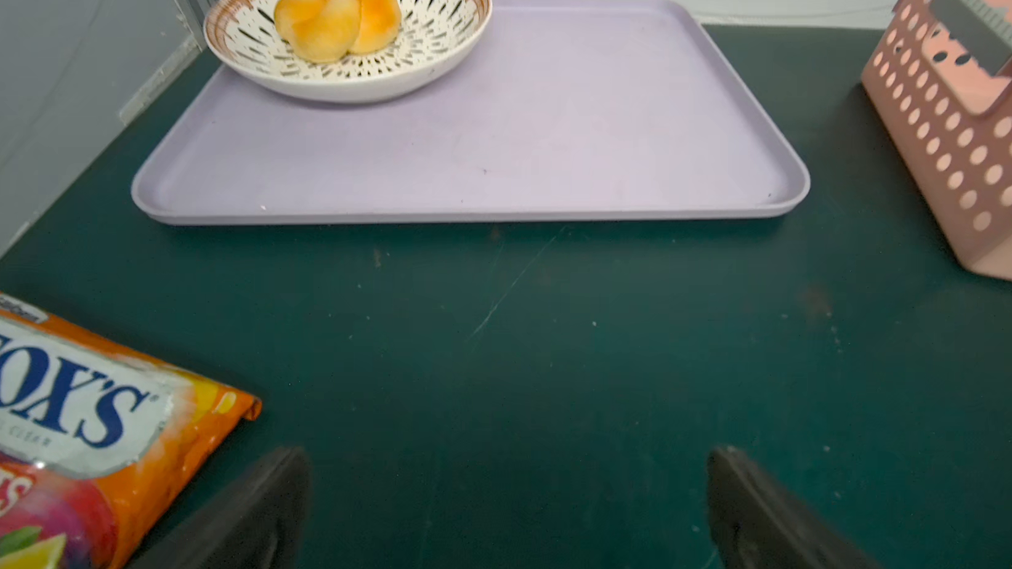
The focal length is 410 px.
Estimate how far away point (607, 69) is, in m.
0.33
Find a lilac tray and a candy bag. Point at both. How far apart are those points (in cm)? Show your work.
Lilac tray: at (595, 116), depth: about 28.5 cm
Candy bag: at (69, 431), depth: about 13.8 cm
Difference in the image plane: about 24.9 cm
Depth difference = 28.5 - 13.8 = 14.7 cm
Straight-line distance = sqrt(difference in the image plane^2 + depth difference^2) = sqrt(24.9^2 + 14.7^2) = 28.9 cm
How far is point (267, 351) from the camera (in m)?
0.18
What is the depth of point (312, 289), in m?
0.20
